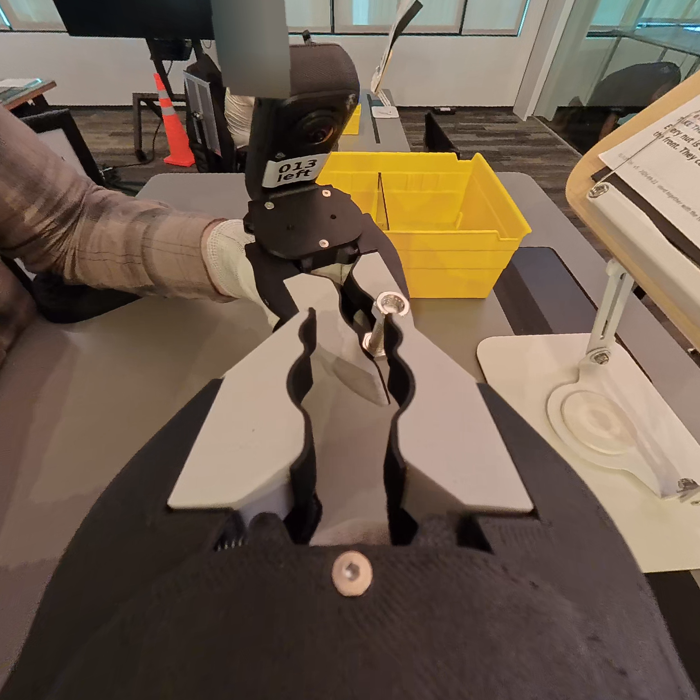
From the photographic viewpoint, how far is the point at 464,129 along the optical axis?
13.346 feet

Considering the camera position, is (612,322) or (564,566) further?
(612,322)

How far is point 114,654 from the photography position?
0.138 feet

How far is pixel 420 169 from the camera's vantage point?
0.484m

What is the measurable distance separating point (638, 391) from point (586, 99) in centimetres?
552.2

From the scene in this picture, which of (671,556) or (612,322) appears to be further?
(612,322)

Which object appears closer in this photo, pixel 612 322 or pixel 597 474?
pixel 597 474

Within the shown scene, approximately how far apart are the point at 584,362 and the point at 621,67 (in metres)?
5.455

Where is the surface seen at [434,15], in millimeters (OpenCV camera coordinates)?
(976, -3906, 3818)

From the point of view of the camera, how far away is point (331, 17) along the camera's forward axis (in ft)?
12.424

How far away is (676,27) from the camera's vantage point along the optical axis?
3538mm

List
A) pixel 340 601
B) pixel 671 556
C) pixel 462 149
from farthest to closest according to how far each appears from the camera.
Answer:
1. pixel 462 149
2. pixel 671 556
3. pixel 340 601

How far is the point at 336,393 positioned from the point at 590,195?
26.1cm

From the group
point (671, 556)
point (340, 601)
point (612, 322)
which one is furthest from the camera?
point (612, 322)

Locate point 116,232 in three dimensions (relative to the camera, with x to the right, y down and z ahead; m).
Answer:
(-0.232, -0.116, 0.326)

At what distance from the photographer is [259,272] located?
0.637 feet

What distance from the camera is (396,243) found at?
34.7 cm

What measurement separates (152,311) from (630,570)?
0.461 meters

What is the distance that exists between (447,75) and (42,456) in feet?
18.189

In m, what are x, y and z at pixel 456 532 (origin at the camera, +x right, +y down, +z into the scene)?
(0.020, 0.035, 0.064)

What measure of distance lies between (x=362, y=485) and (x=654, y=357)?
1.168 ft

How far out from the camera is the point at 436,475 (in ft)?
0.225

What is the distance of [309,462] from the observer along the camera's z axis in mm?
75
